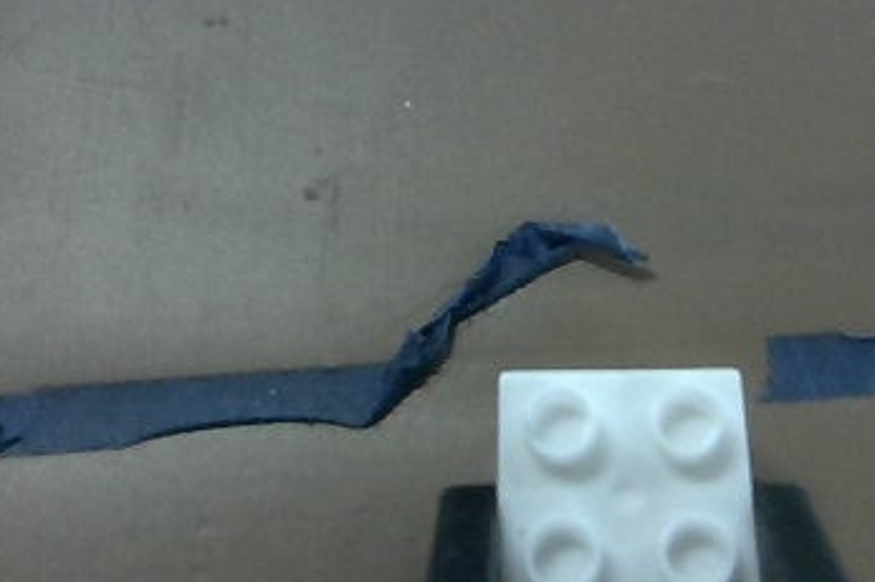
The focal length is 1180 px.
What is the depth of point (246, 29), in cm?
20.8
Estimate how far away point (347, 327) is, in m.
0.180
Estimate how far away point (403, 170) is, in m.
0.194
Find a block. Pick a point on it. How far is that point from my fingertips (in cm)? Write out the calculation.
Where the fingertips would meet: at (622, 560), depth ≈ 16.0 cm
Block: at (623, 466), depth ≈ 14.6 cm
Ahead = object depth - fingertip depth = 14.6 - 16.0 = -1.4 cm
Right of the fingertips ≈ -0.1 cm
Down from the fingertips ≈ -1.7 cm
Distance = √(ahead² + right² + down²) = √((-1.4)² + (-0.1)² + (-1.7)²) = 2.2 cm
